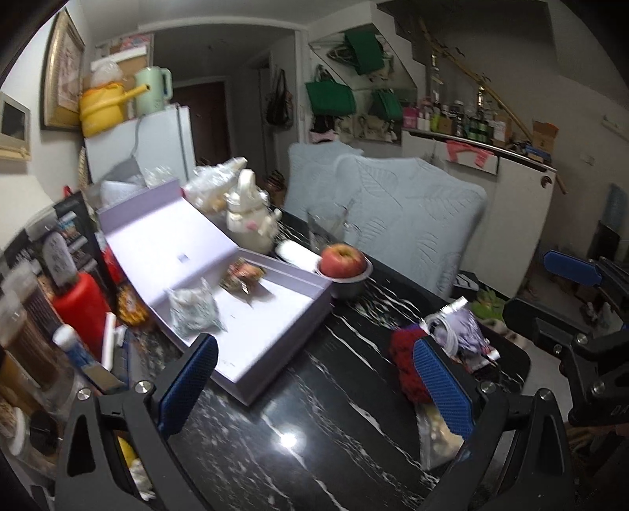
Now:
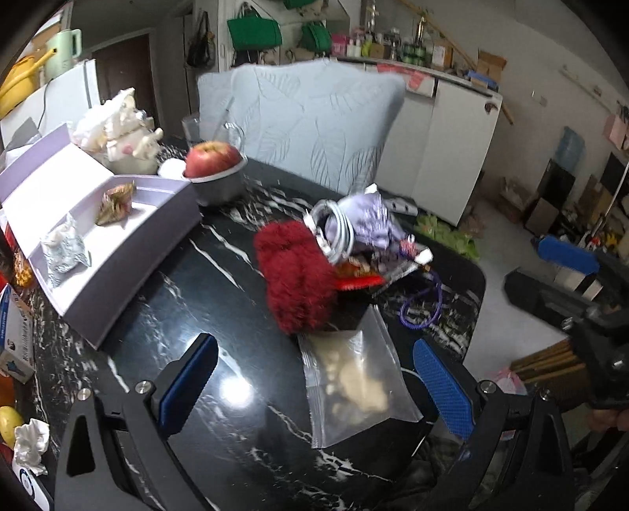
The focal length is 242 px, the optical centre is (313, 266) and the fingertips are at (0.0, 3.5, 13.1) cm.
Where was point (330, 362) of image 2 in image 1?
[434, 419]
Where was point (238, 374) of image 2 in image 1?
[376, 427]
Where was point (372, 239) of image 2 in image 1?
[467, 346]
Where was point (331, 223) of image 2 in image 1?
[440, 331]
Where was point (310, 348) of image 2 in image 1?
[422, 411]
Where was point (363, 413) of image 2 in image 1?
[451, 450]
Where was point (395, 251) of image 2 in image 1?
[479, 353]
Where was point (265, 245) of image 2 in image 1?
[404, 348]
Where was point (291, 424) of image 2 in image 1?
[408, 457]
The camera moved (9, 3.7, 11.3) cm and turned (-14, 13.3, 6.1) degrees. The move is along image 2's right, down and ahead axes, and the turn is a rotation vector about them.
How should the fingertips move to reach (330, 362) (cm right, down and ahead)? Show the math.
In image 1: (434, 419)
Lens distortion: too large to triangulate
Depth by eye ≈ 17.9 cm
Right of the camera ≈ 1.3 cm
Down from the camera ≈ 7.5 cm
From the fingertips = (right, down, depth) − fingertips = (1.3, 7.5, 17.9) − (0.0, 3.5, 13.1) = (1.3, 4.0, 4.8) cm
Between the fingers? no
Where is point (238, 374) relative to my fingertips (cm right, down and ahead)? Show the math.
In image 1: (376, 427)
Lens distortion: too large to triangulate
Depth by eye ≈ 16.8 cm
Right of the camera ≈ -5.9 cm
Down from the camera ≈ 8.4 cm
From the fingertips = (right, down, depth) − fingertips = (-5.9, 8.4, 16.8) − (0.0, 3.5, 13.1) = (-5.9, 4.9, 3.7) cm
Between the fingers? no
